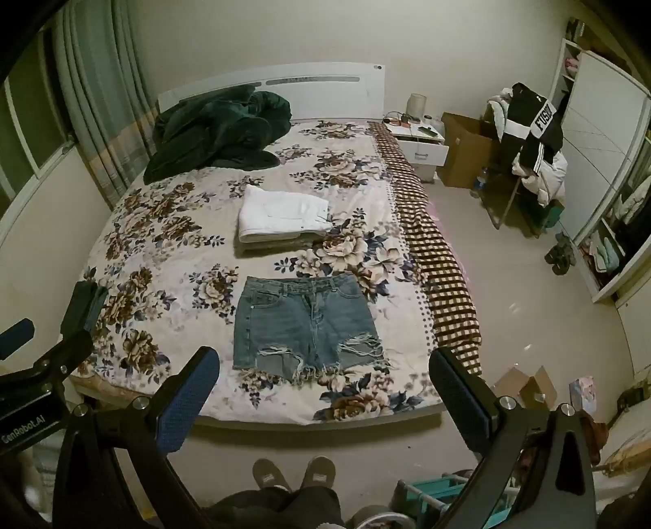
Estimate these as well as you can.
depth to pixel (338,80) = 150 cm
range offset pixel (199,166) behind pixel (369,391) = 63 cm
the white nightstand at (424,147) → pixel (486,241) length = 87 cm
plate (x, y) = Not found
can see the cardboard box = Yep
